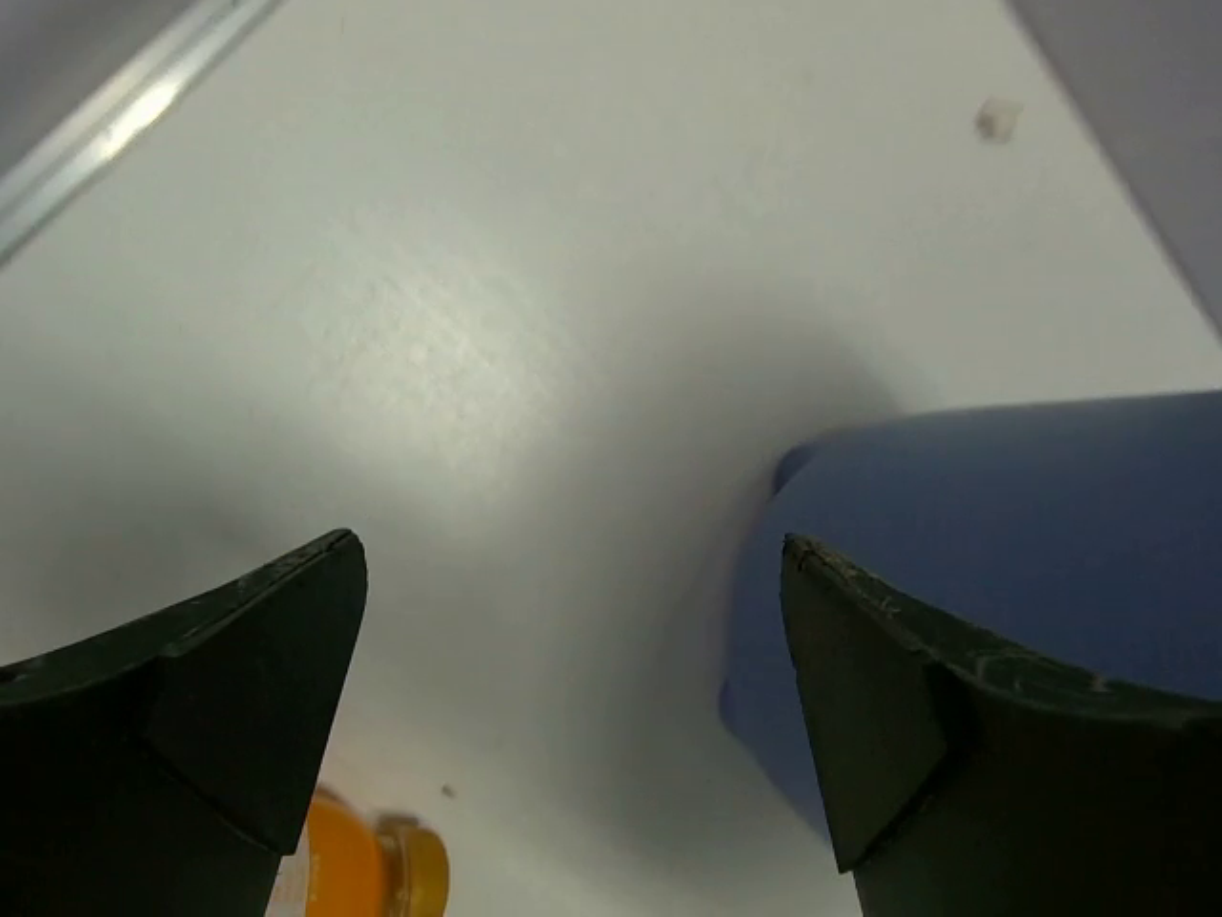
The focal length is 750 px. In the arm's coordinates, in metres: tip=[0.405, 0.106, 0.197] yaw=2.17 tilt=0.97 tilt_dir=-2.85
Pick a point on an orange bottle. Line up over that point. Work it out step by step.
Orange bottle: at (350, 868)
Going straight down, the gripper lands at: (417, 512)
Error right in the image ~ -0.030 m
Error up in the image ~ -0.117 m
Image right, in the arm's axes = (cos(yaw), sin(yaw)) = (cos(2.17), sin(2.17)) = (-0.564, 0.826)
Image up, in the arm's axes = (-sin(yaw), cos(yaw)) = (-0.826, -0.564)
Move = error right * image right + error up * image up = -0.030 * (-0.564, 0.826) + (-0.117) * (-0.826, -0.564) = (0.114, 0.041) m
Target = tip + move = (0.405, 0.106) + (0.114, 0.041) = (0.519, 0.147) m
Length of the move = sqrt(0.114**2 + 0.041**2) = 0.121 m
Lined up before the move (within 0.02 m)? 0.121 >= 0.02, so no
